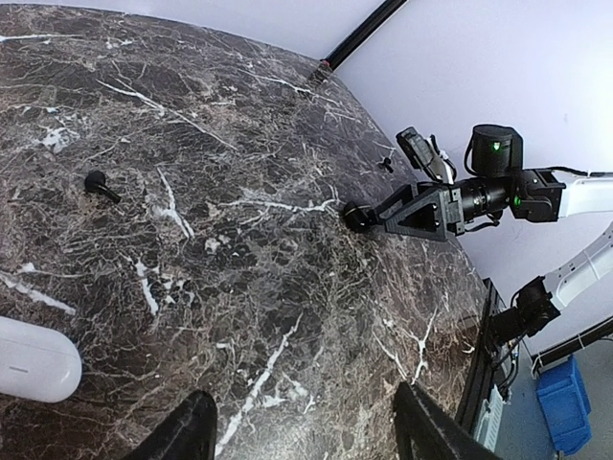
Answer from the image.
- How do the surface at (97, 403) and the surface at (490, 350) compare, which is closer to the camera? Tell me briefly.
- the surface at (97, 403)
- Can you tell me which is farther away, the surface at (263, 162) or the surface at (146, 347)? Tell me briefly.
- The surface at (263, 162) is deeper.
- How far is the surface at (241, 12) from me, looking through this camera? Tell me briefly.
- It's about 20.3 inches away.
- Give the depth of the surface at (368, 228) relative to the camera. Tell me briefly.
- Looks like 16.9 inches.
- Estimate how far from the lens the surface at (543, 385) is. Tell me briefly.
- Close to 24.5 inches.
